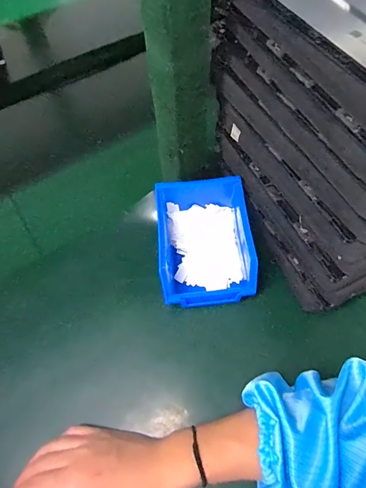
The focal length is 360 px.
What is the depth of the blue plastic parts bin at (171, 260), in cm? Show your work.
Edges: (208, 179), (207, 306)
Actual size: about 15.3 cm
Size in pixels = sqrt((208 - 207)^2 + (306 - 179)^2) = 127 px
Depth = focal length * actual size / size in pixels = 360 * 15.3 / 127 = 43.4 cm
